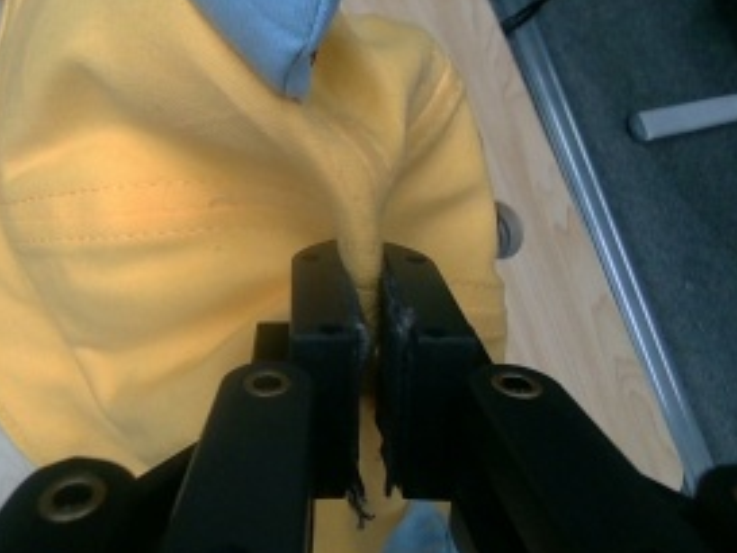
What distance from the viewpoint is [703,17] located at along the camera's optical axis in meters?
1.631

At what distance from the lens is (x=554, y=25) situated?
4.701 ft

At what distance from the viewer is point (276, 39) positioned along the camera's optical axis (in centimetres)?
9.2

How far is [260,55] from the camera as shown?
0.094m

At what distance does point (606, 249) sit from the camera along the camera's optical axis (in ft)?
4.422

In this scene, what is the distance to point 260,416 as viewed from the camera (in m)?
0.065

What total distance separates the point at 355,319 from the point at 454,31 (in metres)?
0.497

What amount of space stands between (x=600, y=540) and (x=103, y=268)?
0.114 m

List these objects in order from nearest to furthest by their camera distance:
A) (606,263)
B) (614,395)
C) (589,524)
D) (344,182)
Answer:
(589,524)
(344,182)
(614,395)
(606,263)

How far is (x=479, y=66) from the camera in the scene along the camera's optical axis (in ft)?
1.718

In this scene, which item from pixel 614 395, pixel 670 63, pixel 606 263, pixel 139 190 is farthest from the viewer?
pixel 670 63

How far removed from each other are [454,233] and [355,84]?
0.054 m

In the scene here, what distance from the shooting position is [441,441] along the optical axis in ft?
0.271

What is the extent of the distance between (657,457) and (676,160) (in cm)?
117.1

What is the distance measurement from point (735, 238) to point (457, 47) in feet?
4.148

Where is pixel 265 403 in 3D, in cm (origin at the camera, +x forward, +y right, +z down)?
(6.8, -1.2, 1.5)

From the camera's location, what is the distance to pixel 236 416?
0.065 m

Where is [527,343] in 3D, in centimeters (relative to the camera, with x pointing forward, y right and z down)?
(48.4, 12.4, 5.3)

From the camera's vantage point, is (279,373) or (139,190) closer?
(279,373)

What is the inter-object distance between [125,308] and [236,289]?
2.8cm

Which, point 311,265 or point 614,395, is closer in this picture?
point 311,265

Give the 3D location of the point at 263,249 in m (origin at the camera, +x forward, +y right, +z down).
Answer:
(0.129, -0.024, -0.006)

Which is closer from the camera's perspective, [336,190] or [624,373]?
[336,190]
